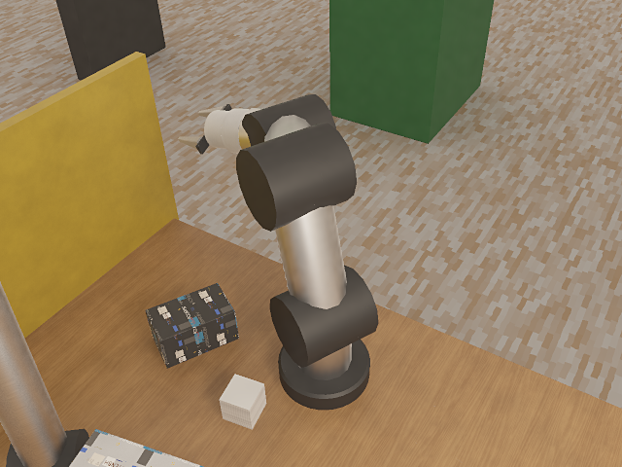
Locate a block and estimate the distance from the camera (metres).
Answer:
(243, 401), 0.868 metres

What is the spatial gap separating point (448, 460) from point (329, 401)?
0.579ft

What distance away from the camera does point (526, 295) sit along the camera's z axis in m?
2.061

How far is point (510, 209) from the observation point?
240.2 centimetres

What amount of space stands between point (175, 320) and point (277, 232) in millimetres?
266

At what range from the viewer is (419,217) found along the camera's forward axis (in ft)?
7.808

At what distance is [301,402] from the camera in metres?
0.905

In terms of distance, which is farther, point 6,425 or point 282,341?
point 282,341

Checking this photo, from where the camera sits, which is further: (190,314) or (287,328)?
(190,314)

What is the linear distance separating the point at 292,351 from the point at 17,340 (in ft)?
1.281

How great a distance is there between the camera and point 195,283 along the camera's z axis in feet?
3.646

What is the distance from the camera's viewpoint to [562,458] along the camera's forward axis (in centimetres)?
84.2

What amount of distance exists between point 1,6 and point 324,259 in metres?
4.224

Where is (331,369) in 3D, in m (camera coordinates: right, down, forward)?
(0.029, 0.191, 0.892)

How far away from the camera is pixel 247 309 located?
3.479 ft

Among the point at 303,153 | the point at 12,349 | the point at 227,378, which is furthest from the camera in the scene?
the point at 227,378

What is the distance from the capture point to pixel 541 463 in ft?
2.746

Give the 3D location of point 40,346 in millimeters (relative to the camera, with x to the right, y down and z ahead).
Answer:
(-432, 181, 1010)
